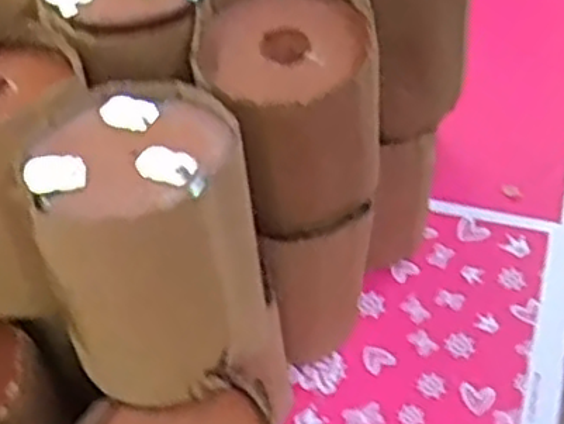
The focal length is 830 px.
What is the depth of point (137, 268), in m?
0.310
